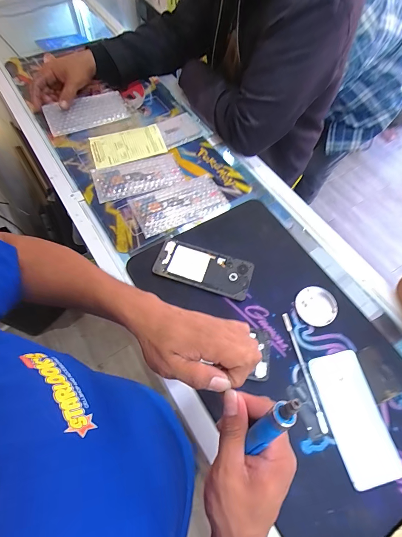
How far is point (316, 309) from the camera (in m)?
0.471
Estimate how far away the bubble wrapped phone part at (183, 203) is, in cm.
55.6
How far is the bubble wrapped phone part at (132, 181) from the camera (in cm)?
57.4
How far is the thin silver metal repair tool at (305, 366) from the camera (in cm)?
43.0
